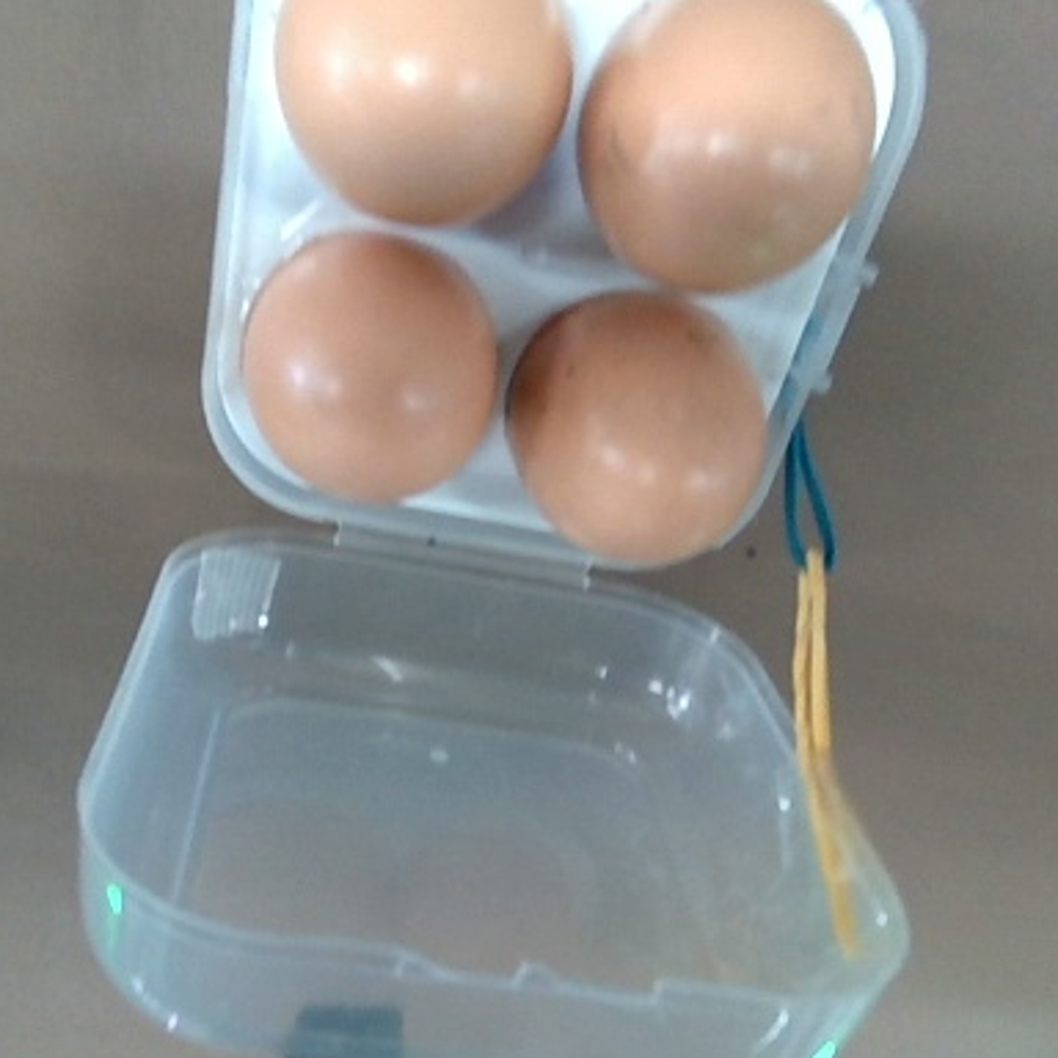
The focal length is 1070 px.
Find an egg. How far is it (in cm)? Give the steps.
Location: (425, 100)
Edge pixels: (282, 108), (566, 108)
Size in pixels = 566 - 282 = 284 px
Actual size ≈ 4.0 cm
Depth = focal length · actual size / size in pixels = 1070 · 4.0 / 284 = 15.1 cm
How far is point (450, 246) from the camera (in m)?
0.169
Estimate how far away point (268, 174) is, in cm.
16.7
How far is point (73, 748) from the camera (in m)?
0.263
